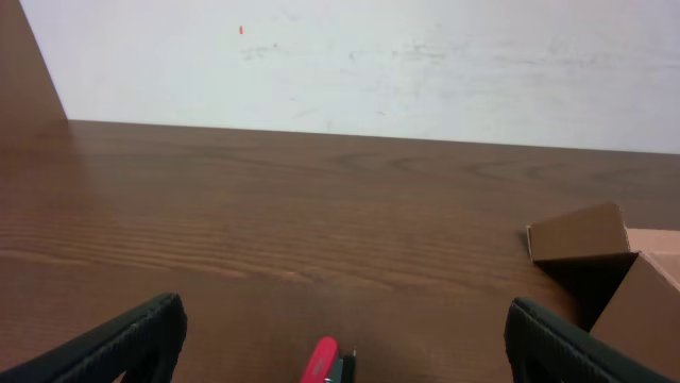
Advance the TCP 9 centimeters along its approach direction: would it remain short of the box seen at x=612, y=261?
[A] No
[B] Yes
B

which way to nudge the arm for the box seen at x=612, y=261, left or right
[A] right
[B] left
A

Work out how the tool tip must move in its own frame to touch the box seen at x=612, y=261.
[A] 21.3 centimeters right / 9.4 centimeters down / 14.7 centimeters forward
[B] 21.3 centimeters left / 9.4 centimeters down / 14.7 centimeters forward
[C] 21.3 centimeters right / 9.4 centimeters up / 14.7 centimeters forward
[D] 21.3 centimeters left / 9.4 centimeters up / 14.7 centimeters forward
A

